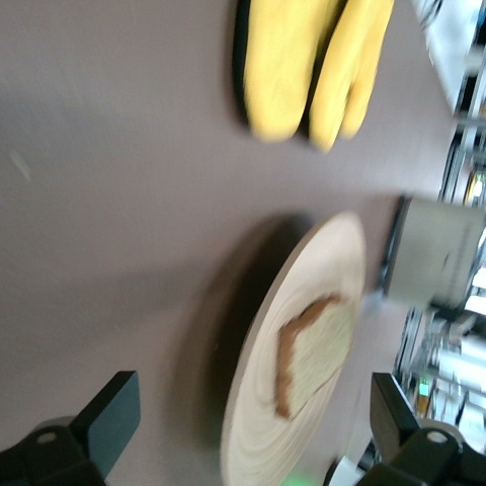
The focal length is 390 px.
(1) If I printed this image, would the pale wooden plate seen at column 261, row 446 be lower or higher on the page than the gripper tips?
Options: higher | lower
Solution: lower
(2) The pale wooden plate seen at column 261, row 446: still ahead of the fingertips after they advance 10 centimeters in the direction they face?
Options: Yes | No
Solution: Yes
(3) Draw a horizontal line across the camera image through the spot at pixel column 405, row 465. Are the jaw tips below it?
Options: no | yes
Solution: no
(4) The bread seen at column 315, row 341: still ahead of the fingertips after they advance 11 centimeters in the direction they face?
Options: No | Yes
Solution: Yes
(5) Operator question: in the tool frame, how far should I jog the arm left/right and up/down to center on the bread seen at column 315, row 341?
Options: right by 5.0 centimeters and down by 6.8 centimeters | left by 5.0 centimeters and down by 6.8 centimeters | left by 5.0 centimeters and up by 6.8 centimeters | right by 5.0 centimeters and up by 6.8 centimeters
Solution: right by 5.0 centimeters and down by 6.8 centimeters
